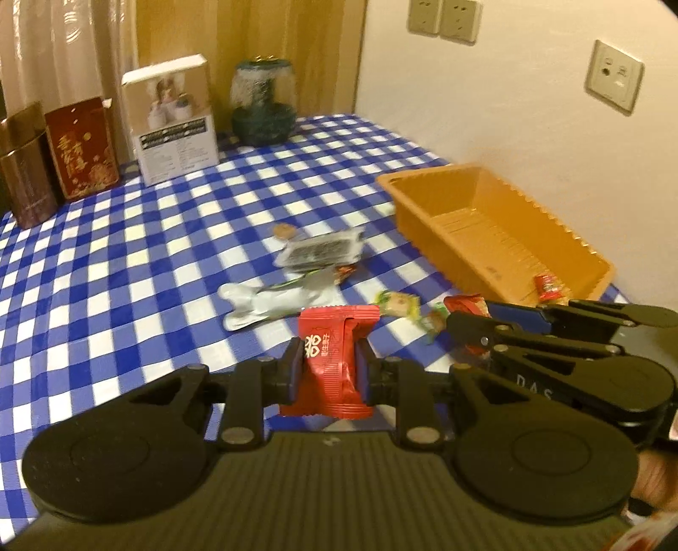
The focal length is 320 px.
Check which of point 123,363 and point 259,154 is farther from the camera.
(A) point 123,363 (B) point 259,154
(B)
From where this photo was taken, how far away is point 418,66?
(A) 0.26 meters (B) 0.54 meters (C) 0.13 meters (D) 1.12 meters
(B)
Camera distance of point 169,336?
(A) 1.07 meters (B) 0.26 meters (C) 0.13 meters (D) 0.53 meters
(B)
